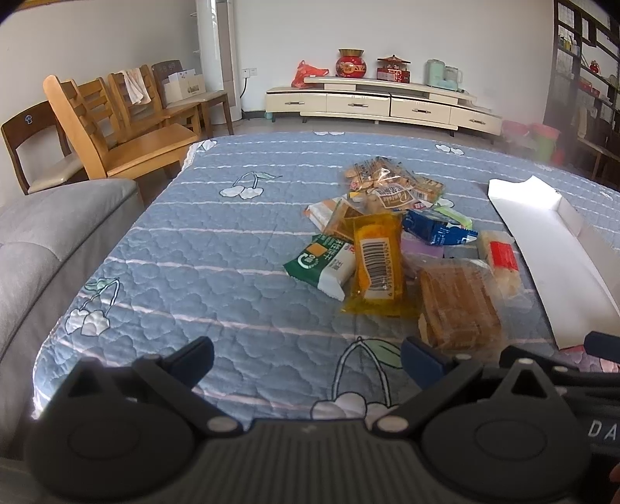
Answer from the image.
distance from the chairs at 128,147 to the blue cherry-print quilt at 194,252?
around 99.7 centimeters
What's the depth of the chairs at 128,147 in this frame?
around 94.0 centimeters
Need depth of the blue cherry-print quilt at 194,252 from the camera.
around 31.7 centimeters
How far is the spot at pixel 461,194 away from the spot at pixel 164,349?
around 45.4 centimeters
How far is the spot at pixel 326,386 located from the spot at pixel 355,394?
around 2.2 centimeters
Give me the depth of the spot at pixel 164,349.
around 22.0 centimeters
How far back from the lens is the spot at pixel 326,386?
around 19.9 centimeters
